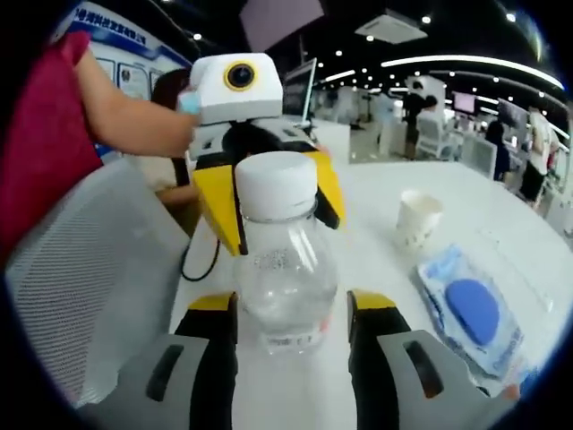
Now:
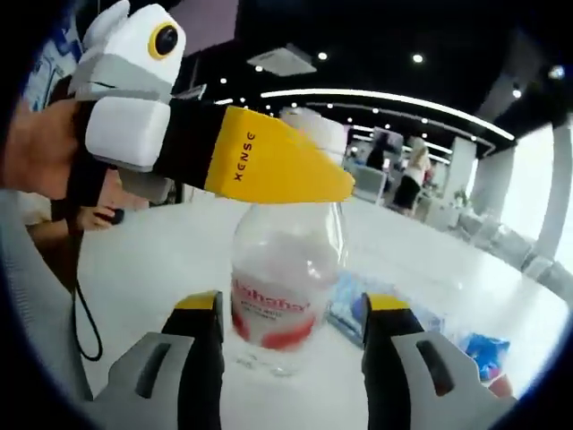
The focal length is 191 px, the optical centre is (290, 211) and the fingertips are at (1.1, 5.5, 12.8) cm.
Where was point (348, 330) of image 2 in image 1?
[434, 309]
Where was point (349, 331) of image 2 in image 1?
[434, 311]
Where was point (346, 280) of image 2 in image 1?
[448, 256]
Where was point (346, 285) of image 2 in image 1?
[448, 262]
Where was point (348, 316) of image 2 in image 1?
[438, 295]
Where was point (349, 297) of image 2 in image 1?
[447, 275]
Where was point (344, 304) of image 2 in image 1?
[438, 281]
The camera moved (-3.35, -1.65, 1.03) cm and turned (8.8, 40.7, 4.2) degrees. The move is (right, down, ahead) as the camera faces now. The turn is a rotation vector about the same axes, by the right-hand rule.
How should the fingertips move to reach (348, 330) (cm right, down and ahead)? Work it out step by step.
Same point in image 1: (434, 309)
Lens distortion: too large to triangulate
Depth ≈ 20.4 cm
Right of the camera ≈ 7.6 cm
Down from the camera ≈ 15.4 cm
Offset = (right, down, depth) - fingertips = (7.6, 15.4, 20.4) - (1.1, 5.5, 12.8) = (6.5, 9.9, 7.6) cm
Between the fingers? no
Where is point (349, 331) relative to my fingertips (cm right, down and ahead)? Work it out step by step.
Same point in image 1: (434, 311)
Lens distortion: too large to triangulate
Depth ≈ 20.3 cm
Right of the camera ≈ 7.7 cm
Down from the camera ≈ 15.5 cm
Offset = (right, down, depth) - fingertips = (7.7, 15.5, 20.3) - (1.1, 5.5, 12.8) = (6.6, 10.0, 7.5) cm
Between the fingers? no
